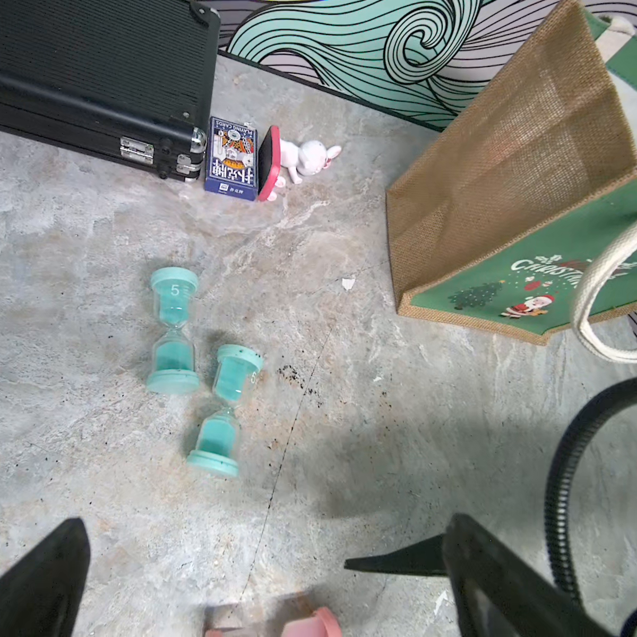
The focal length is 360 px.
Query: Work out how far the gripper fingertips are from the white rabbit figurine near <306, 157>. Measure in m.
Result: Approximately 0.417 metres
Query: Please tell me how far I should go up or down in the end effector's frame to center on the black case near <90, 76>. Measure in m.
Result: Up 0.132 metres
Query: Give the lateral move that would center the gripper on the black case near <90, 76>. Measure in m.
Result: Left 0.163 metres
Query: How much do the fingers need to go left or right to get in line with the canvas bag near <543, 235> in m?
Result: Right 0.242 metres
